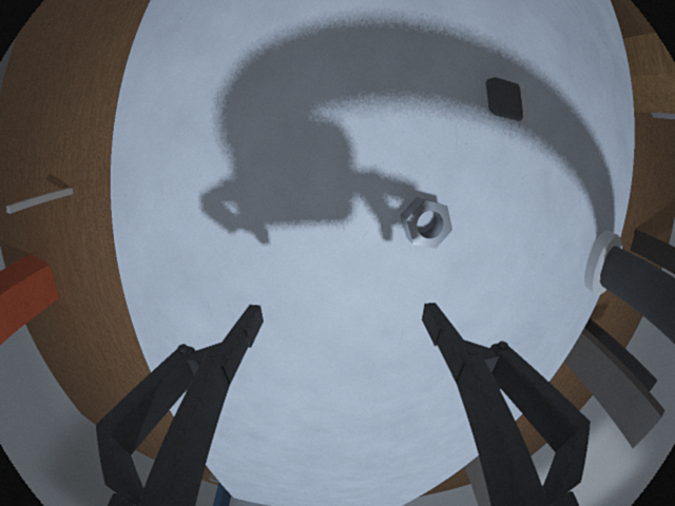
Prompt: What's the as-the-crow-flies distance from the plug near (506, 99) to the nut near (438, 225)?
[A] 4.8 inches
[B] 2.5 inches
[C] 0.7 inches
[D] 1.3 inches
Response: [A] 4.8 inches

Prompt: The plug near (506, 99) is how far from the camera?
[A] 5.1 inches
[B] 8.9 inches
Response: [A] 5.1 inches

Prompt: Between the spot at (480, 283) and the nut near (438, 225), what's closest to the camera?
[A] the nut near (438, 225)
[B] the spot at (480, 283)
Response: [A] the nut near (438, 225)

